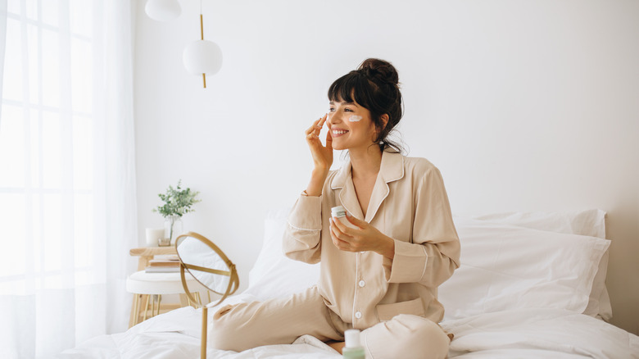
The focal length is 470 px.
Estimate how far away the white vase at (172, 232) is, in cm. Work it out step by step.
Endpoints: (174, 216), (170, 245)
Physical size: about 17.7 cm
Size in pixels = sqrt((174 - 170)^2 + (245 - 216)^2) = 29 px
Distance = focal length * physical size / size in pixels = 470 * 17.7 / 29 = 286.9 cm
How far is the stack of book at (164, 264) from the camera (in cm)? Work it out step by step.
Endpoints: (145, 267), (179, 267)
Physical size: about 16.7 cm
Size in pixels = 179 - 145 = 34 px
Distance = focal length * physical size / size in pixels = 470 * 16.7 / 34 = 230.9 cm
